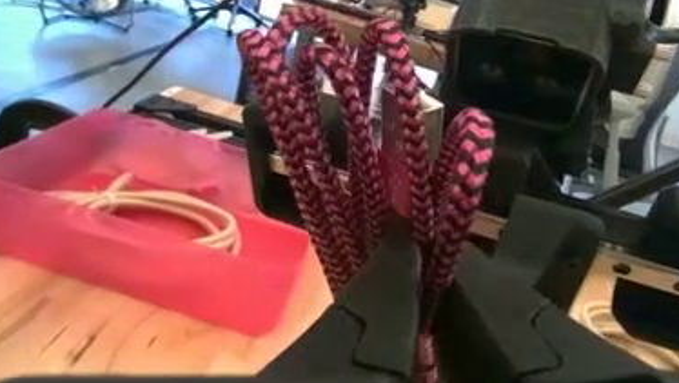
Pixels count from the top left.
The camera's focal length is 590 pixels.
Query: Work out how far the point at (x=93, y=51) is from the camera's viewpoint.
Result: Around 3618 millimeters
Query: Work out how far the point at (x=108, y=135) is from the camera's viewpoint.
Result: Around 601 millimeters
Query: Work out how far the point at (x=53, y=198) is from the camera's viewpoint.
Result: Around 428 millimeters
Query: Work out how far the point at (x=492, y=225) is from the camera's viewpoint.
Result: Around 197 millimeters
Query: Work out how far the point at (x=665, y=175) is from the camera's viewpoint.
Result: Around 646 millimeters
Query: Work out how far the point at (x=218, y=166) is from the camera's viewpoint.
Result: Around 609 millimeters
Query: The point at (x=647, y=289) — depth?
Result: Around 204 millimeters
